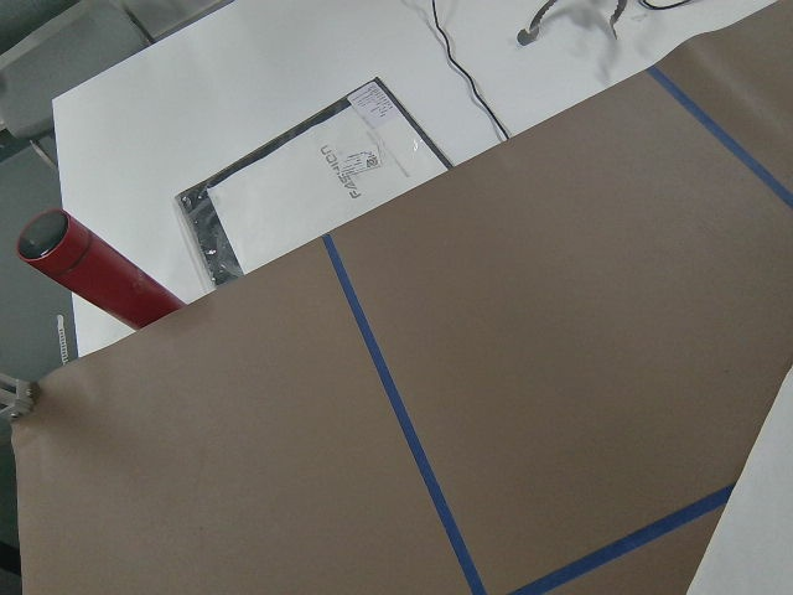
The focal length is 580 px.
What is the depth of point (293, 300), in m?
0.61
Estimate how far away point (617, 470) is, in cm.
45.8
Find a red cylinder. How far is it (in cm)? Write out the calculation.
Location: (93, 265)
Edge pixels: (27, 223), (154, 320)
Size in pixels = sqrt((154 - 27)**2 + (320 - 223)**2) = 160 px
Physical size ~ 16.3 cm
Depth = focal length * physical size / size in pixels = 580 * 16.3 / 160 = 59.1 cm
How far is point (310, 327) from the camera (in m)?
0.59
